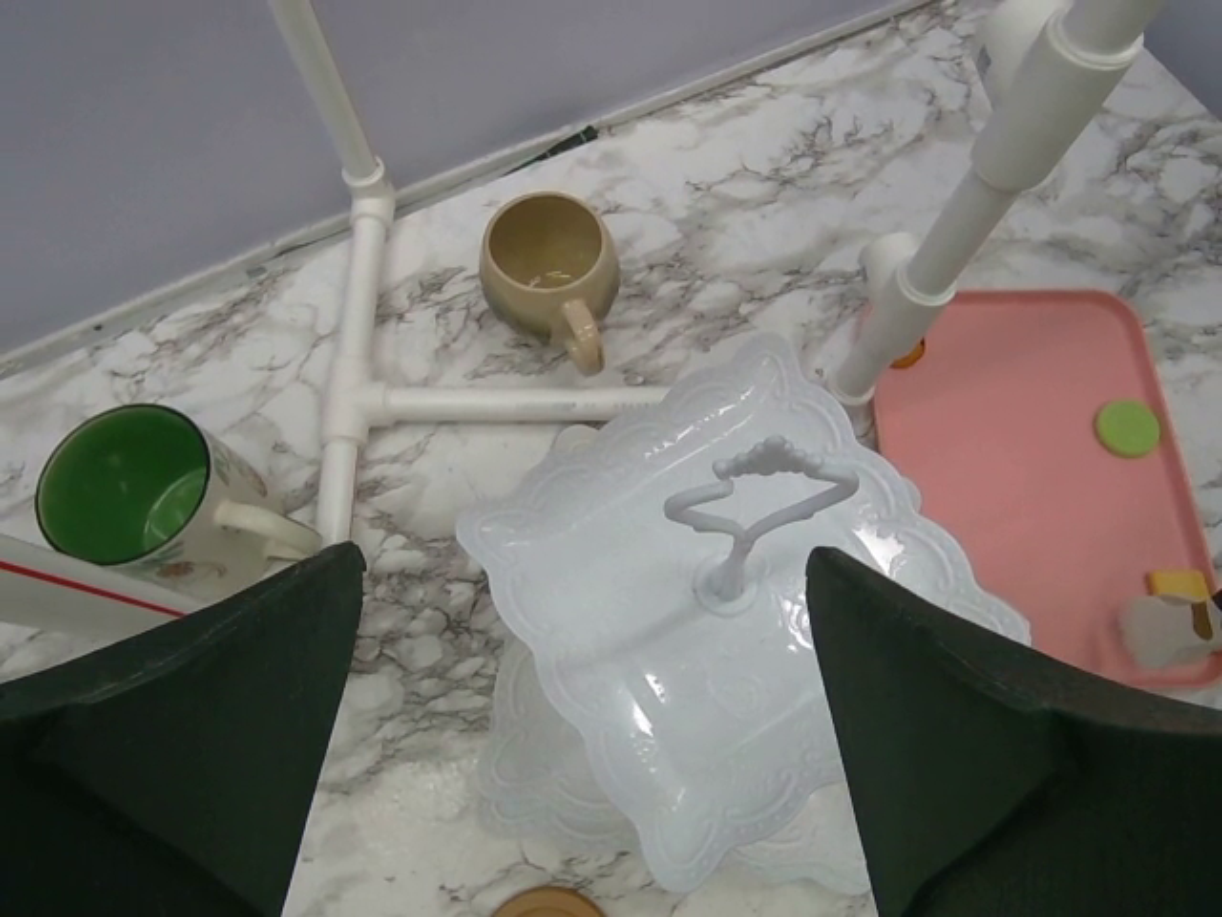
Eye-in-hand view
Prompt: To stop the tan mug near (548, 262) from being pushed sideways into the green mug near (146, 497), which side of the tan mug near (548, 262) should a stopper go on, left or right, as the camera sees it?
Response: left

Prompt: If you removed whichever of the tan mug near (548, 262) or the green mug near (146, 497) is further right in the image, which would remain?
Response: the green mug

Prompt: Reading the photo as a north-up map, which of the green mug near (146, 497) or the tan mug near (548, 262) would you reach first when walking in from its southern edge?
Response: the green mug

